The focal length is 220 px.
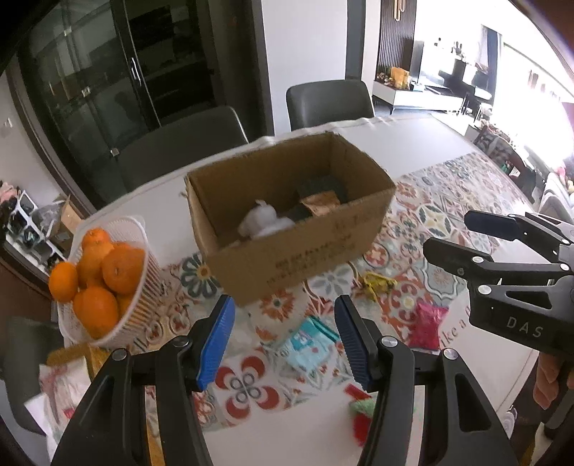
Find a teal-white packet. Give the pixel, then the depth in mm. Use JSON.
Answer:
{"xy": [309, 344], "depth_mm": 260}

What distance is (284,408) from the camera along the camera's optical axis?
0.236 metres

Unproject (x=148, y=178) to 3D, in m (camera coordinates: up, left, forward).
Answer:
(0.181, 0.378, 0.510)

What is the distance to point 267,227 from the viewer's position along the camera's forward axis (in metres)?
0.319

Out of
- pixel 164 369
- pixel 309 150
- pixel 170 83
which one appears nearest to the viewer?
pixel 164 369

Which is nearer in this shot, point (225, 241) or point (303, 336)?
point (303, 336)

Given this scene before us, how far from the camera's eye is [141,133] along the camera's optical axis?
109.4 centimetres

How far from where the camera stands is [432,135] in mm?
598

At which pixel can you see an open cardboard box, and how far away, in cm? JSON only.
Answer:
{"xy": [287, 233], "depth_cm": 21.2}

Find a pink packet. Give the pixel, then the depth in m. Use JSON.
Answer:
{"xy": [429, 324], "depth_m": 0.258}

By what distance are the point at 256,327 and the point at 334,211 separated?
19.9cm

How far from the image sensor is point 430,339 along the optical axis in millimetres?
249

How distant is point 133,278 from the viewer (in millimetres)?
257

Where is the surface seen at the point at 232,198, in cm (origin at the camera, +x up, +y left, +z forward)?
(7.1, 8.1, 33.1)

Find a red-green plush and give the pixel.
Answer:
(362, 412)

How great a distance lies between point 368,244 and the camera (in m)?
0.322

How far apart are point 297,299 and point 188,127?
19.93 inches

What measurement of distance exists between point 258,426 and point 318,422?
0.269ft

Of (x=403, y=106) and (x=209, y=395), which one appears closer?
(x=209, y=395)

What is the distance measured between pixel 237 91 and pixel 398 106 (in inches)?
77.37

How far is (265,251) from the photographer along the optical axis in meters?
0.220

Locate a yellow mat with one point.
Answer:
(97, 356)
